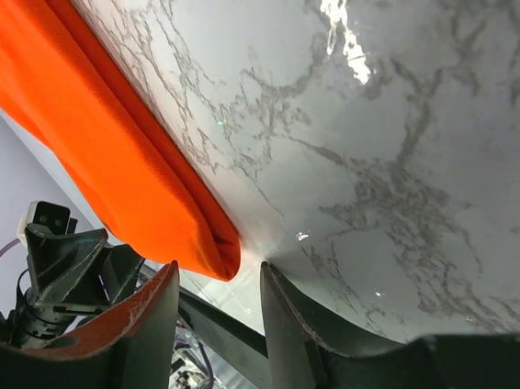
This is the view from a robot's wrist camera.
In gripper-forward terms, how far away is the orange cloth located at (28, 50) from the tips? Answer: 6.8 centimetres in the pointing direction.
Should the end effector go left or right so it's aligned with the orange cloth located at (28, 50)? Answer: I'd say left.
